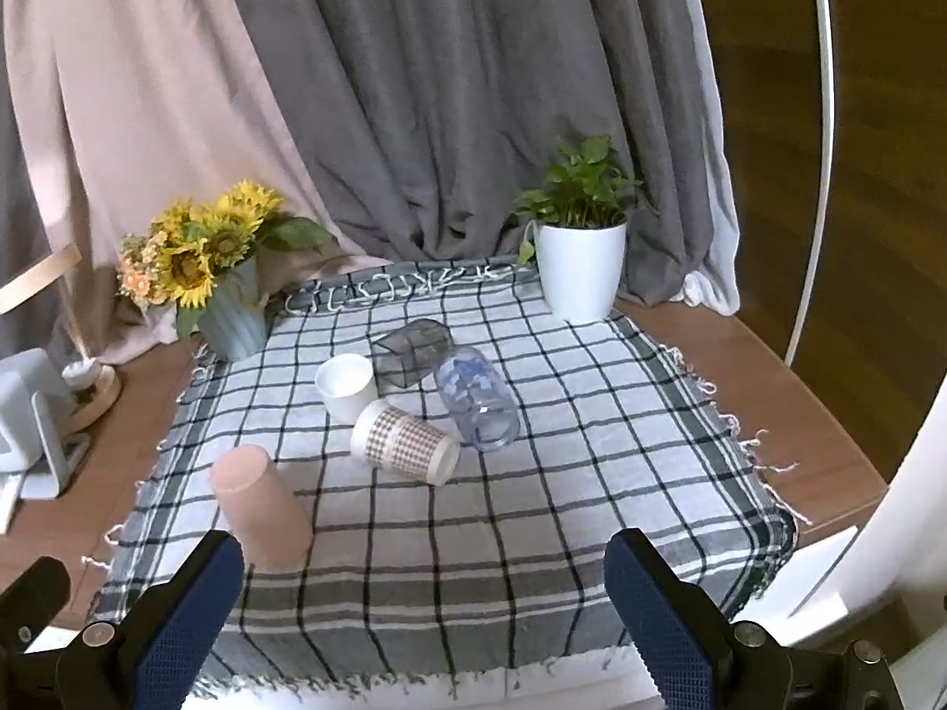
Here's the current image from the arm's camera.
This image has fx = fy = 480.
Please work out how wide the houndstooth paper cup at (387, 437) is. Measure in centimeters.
Approximately 5.5 cm

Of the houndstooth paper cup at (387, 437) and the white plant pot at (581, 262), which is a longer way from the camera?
The white plant pot

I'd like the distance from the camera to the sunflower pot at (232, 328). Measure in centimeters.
Approximately 69.8 cm

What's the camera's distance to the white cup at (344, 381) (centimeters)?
Approximately 53.3 cm

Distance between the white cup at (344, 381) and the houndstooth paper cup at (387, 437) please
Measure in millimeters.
Approximately 109 mm

